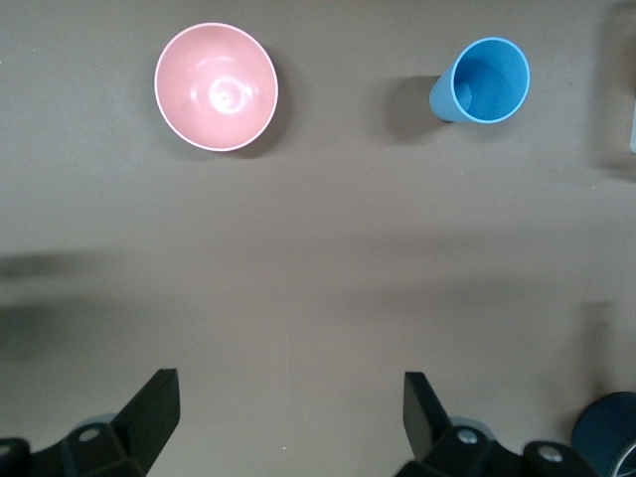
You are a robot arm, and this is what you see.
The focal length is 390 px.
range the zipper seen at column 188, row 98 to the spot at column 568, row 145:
Zipper not found.
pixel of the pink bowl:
column 216, row 86
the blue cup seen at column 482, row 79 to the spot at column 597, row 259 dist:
31.3 cm.
